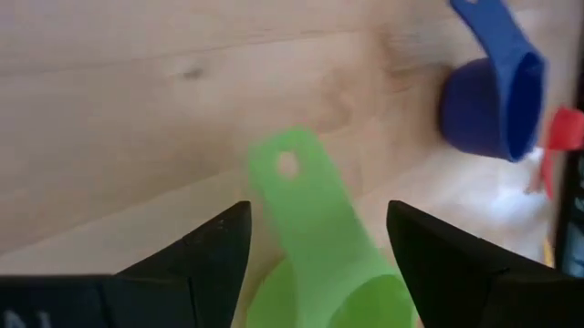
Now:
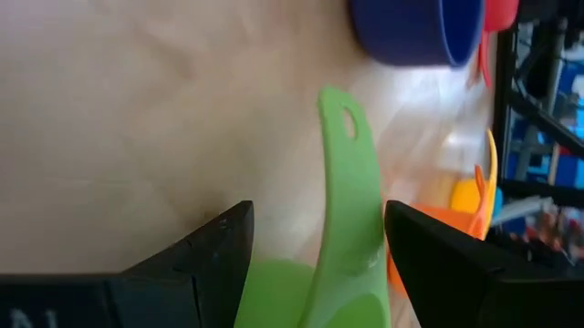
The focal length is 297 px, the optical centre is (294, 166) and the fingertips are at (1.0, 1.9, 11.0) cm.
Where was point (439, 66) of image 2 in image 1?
[499, 158]
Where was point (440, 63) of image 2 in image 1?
[500, 156]
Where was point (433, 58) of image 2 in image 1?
[494, 150]
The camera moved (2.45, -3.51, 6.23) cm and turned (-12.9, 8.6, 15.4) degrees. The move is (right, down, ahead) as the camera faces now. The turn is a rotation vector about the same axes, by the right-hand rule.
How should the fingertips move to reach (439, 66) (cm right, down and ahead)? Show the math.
Same point in image 1: (499, 158)
Lens distortion: small
Corrected for the turn = (499, 158) rotated by (12.9, -8.6, -15.4) degrees = (430, 46)
Disparity in y = 46 − 66 = -20 px
Pixels from centre = 46 − 166 = -120 px
Depth = (focal length × move down − pixels from centre × move ahead) / disparity = (297 × (-3.51) − (-120) × 6.23) / (-20) = (-1042.47 − (-747.6)) / (-20) = -294.87 / (-20) = 14.7 cm
Right of the camera = (x − centre x) × depth / focal length = (439 − 294) × 14.7 / 297 = 7.2 cm
Down from the camera = (y − centre y) × depth / focal length = (66 − 166) × 14.7 / 297 = -4.9 cm
From the fingertips = (right, down, depth) − fingertips = (7.2, -4.9, 14.7) − (1.0, 1.9, 11.0) = (6.2, -6.8, 3.7) cm
Would the fingertips close on that exact spot? no
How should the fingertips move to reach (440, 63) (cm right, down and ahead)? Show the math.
Same point in image 1: (500, 156)
Lens distortion: small
Corrected for the turn = (500, 156) rotated by (12.9, -8.6, -15.4) degrees = (431, 44)
Disparity in y = 44 − 63 = -19 px
Pixels from centre = 44 − 166 = -122 px
Depth = (focal length × move down − pixels from centre × move ahead) / disparity = (297 × (-3.51) − (-122) × 6.23) / (-19) = (-1042.47 − (-760.06)) / (-19) = -282.41 / (-19) = 14.9 cm
Right of the camera = (x − centre x) × depth / focal length = (440 − 294) × 14.9 / 297 = 7.3 cm
Down from the camera = (y − centre y) × depth / focal length = (63 − 166) × 14.9 / 297 = -5.2 cm
From the fingertips = (right, down, depth) − fingertips = (7.3, -5.2, 14.9) − (1.0, 1.9, 11.0) = (6.3, -7.1, 3.9) cm
Would the fingertips close on that exact spot? no
